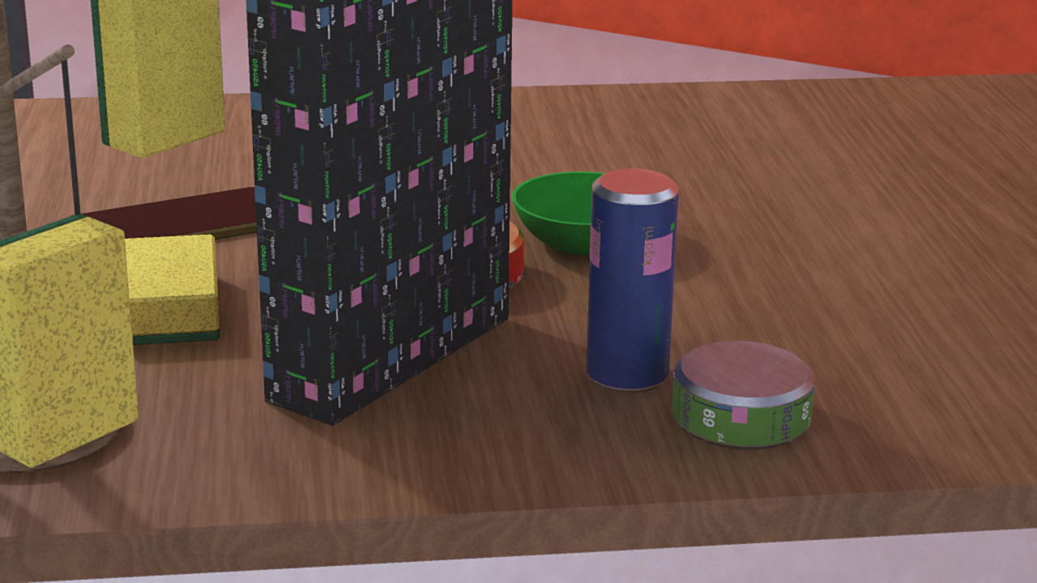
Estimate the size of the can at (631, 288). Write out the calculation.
True size ≈ 14.0 cm
Endpoints: (628, 392), (635, 168)
Size in pixels = sqrt((635 - 628)^2 + (392 - 168)^2) = 224 px
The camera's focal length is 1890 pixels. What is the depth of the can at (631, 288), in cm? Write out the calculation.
Distance from the camera = focal length * true size / size in pixels = 1890 * 14.0 / 224 = 118.1 cm
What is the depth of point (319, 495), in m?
1.071
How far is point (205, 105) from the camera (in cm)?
107.1
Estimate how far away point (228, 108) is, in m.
1.683
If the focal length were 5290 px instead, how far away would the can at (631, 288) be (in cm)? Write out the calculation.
Distance from the camera = focal length * true size / size in pixels = 5290 * 14.0 / 224 = 330.6 cm
